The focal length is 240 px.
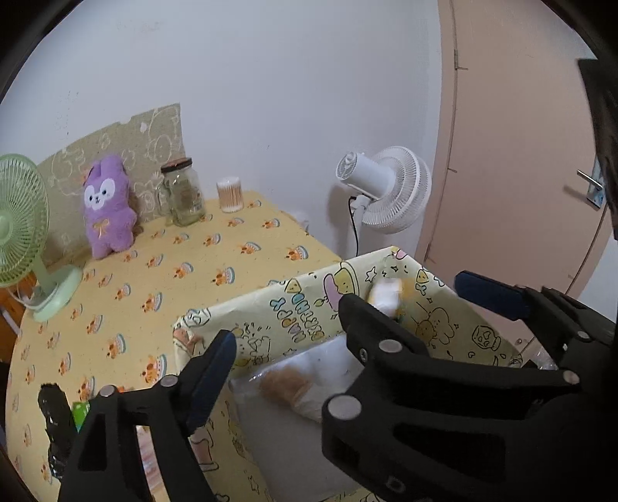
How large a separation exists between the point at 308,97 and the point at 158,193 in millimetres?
490

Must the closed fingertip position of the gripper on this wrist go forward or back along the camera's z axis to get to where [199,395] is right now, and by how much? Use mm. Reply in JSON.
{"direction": "back", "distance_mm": 62}

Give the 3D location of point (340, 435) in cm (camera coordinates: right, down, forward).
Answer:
(0.7, 4.0, 4.7)

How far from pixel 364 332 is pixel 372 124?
0.850 m

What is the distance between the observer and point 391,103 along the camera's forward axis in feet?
2.278

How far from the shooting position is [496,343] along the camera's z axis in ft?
0.406

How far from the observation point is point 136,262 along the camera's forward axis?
36.3 cm

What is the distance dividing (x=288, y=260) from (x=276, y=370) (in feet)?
0.636

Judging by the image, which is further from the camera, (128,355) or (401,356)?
(128,355)

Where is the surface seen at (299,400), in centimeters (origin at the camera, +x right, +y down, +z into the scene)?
(-1.0, 10.8, 17.7)

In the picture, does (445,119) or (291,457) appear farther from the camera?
(445,119)

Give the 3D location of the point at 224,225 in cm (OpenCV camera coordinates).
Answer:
(-17.6, -9.1, 45.6)

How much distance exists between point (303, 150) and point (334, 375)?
640 mm

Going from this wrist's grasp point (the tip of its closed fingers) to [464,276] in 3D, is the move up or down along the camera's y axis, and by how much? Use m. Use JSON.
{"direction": "up", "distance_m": 0.031}

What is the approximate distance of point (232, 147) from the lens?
53.6 cm

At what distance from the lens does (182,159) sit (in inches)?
16.40

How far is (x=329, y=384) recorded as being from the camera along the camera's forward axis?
19.4 centimetres

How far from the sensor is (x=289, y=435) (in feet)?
0.531

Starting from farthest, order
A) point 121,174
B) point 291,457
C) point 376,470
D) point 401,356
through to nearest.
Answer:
point 121,174, point 291,457, point 401,356, point 376,470

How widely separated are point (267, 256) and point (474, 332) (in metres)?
0.302

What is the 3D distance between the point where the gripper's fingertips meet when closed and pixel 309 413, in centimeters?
9.5

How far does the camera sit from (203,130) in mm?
469

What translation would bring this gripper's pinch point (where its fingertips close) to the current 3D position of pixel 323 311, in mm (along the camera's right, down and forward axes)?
(10, 0, 70)

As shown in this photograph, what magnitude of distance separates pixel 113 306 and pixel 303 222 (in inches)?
24.73

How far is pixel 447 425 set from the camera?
41 millimetres

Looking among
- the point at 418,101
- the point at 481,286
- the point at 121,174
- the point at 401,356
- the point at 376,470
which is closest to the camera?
the point at 376,470

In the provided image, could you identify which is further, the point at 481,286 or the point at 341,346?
the point at 341,346
